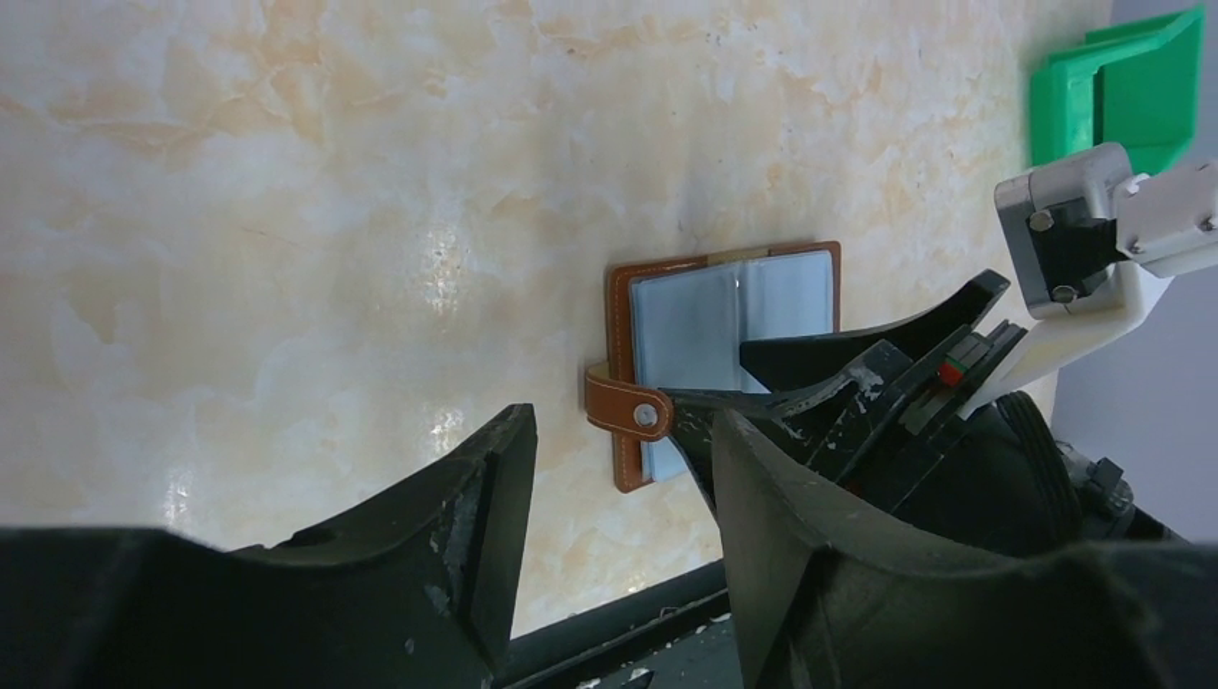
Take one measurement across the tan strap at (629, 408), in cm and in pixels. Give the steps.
Physical size ≈ 4.0 cm
Endpoints: (586, 385), (668, 430)
Apparent size = √((668 - 586)² + (430 - 385)²) = 94 px
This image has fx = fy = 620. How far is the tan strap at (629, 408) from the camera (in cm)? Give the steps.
Depth = focal length × physical size / apparent size = 620 × 4.0 / 94 = 26.4 cm
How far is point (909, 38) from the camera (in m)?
0.390
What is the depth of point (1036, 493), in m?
0.188
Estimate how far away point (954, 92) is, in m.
0.435
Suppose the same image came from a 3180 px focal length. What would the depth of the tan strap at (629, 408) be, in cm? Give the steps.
Depth = focal length × physical size / apparent size = 3180 × 4.0 / 94 = 135.3 cm
